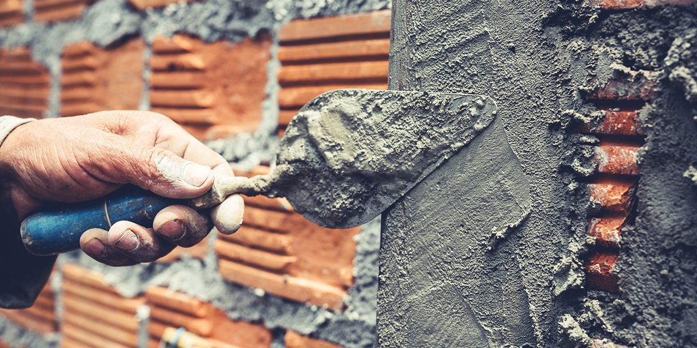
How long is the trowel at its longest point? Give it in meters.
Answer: Roughly 0.285 meters at its longest.
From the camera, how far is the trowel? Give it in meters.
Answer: About 0.367 meters.
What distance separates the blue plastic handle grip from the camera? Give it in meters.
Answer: 0.387 meters from the camera.
